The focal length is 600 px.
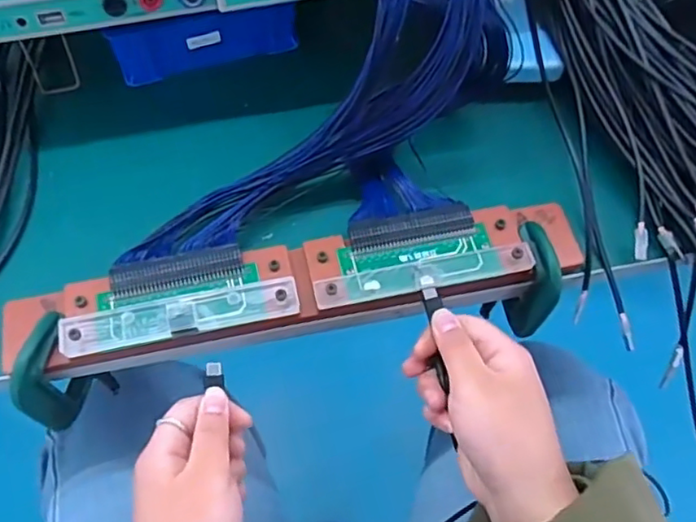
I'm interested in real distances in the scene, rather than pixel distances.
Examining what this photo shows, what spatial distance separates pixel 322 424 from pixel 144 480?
754 millimetres

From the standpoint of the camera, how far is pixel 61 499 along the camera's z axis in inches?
17.71

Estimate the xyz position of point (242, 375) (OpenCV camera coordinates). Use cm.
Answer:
(-18.1, 19.6, 102.1)

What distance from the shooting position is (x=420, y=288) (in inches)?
14.76

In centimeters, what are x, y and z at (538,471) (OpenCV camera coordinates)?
(9.5, 10.6, 30.6)

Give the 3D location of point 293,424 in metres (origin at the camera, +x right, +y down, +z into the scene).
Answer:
(-0.095, 0.281, 1.027)

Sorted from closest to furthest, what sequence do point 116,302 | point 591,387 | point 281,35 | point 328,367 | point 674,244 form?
point 116,302 → point 674,244 → point 281,35 → point 591,387 → point 328,367

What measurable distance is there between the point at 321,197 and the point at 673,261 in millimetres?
241

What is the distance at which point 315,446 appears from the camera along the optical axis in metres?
1.028

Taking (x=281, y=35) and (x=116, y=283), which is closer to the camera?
(x=116, y=283)

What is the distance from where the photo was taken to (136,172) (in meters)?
0.440

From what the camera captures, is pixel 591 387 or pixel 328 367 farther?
pixel 328 367

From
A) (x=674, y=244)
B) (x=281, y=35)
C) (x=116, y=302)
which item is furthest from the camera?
(x=281, y=35)

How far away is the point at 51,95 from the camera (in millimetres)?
448

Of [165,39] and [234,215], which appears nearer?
[234,215]

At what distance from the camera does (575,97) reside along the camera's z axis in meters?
0.446

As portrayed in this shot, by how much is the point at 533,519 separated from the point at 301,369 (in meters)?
0.763

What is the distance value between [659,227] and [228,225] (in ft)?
0.944

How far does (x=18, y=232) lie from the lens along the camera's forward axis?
0.400 m

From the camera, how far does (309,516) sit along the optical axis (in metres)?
0.991

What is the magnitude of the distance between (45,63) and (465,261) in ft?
1.149

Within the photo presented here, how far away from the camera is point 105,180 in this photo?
0.430 m

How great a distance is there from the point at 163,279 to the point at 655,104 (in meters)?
0.347
